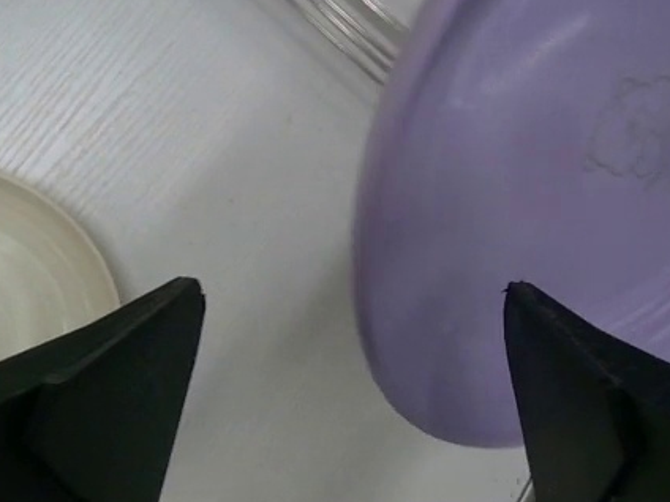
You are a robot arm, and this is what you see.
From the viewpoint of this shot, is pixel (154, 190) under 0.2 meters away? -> no
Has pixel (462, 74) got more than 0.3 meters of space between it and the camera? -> no
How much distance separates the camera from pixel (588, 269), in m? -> 0.191 meters
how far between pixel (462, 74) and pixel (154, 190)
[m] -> 0.279 meters
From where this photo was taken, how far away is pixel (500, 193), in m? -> 0.156 meters
